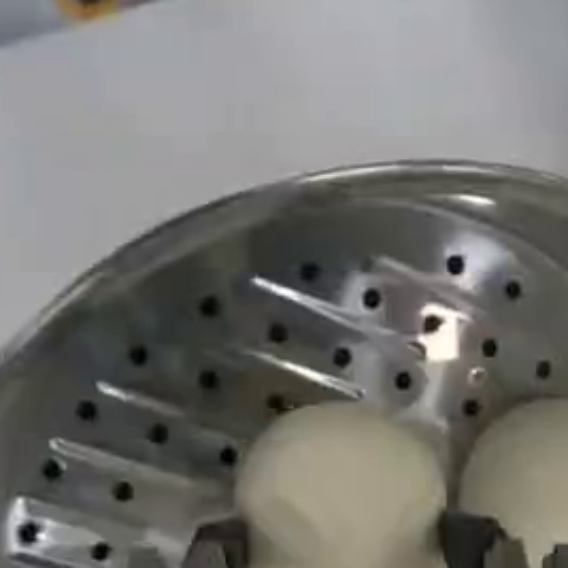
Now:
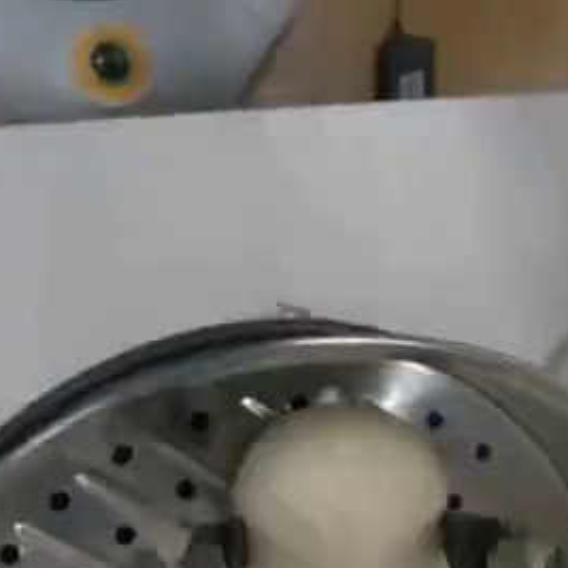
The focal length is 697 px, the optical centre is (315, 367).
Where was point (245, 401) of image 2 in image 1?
[255, 280]
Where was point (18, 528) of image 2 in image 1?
[53, 443]
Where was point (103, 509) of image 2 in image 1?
[130, 414]
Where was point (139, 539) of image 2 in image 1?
[171, 438]
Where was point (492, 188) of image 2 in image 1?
[497, 15]
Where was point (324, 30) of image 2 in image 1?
out of view
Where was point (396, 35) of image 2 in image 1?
out of view
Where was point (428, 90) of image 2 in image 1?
out of view
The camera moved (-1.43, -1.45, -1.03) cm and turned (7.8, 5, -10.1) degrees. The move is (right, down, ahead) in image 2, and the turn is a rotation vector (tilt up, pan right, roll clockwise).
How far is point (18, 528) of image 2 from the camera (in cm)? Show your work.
Match in image 1: (53, 443)
Lens distortion: small
Without the rotation = (53, 443) rotated by (-7.8, -5, 10.1) degrees = (-44, 489)
Parallax in x = -44 − 18 = -62 px
Pixels from centre = -44 − 315 = -359 px
Depth = (focal length × move right − pixels from centre × move ahead) ÷ parallax = (697 × (-1.43) − (-359) × (-1.03)) ÷ (-62) = (-996.71 − 369.77) ÷ (-62) = -1366.48 ÷ (-62) = 22.0 cm
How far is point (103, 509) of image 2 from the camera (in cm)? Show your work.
Match in image 1: (130, 414)
Lens distortion: small
Without the rotation = (130, 414) rotated by (-7.8, -5, 10.1) degrees = (46, 473)
Parallax in x = 46 − 103 = -57 px
Pixels from centre = 46 − 315 = -269 px
Depth = (focal length × move right − pixels from centre × move ahead) ÷ parallax = (697 × (-1.43) − (-269) × (-1.03)) ÷ (-57) = (-996.71 − 277.07) ÷ (-57) = -1273.78 ÷ (-57) = 22.3 cm
